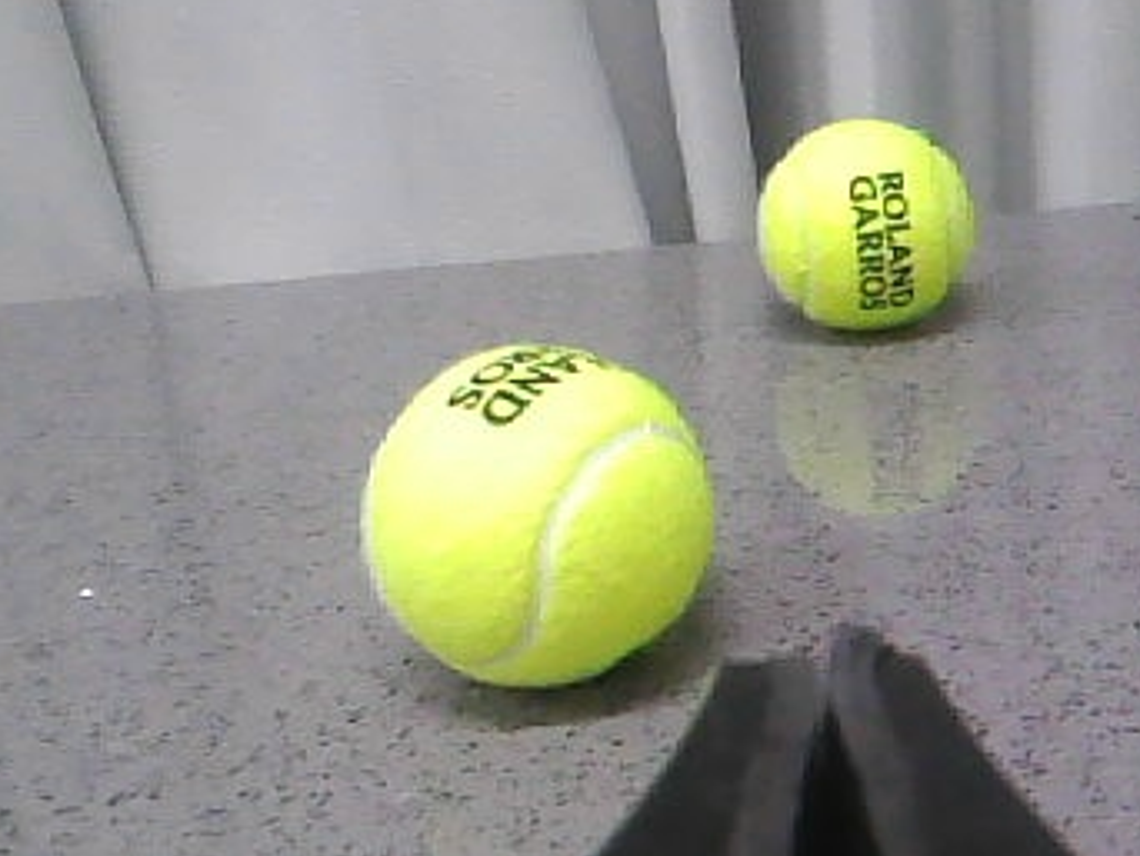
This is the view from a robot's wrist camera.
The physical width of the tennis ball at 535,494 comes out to 7 centimeters.
